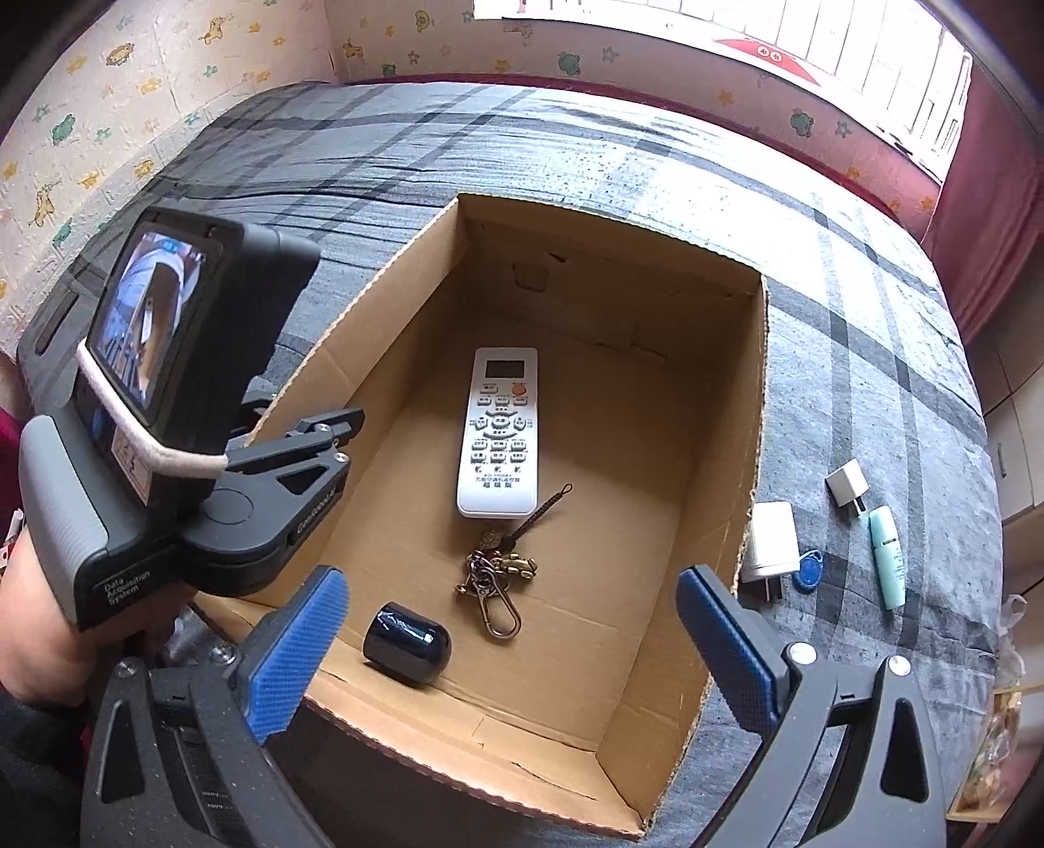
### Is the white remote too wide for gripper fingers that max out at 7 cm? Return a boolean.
false

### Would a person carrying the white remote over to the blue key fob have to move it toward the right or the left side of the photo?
right

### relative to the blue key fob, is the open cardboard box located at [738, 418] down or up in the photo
up

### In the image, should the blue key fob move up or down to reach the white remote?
up

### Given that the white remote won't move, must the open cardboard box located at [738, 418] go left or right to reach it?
left

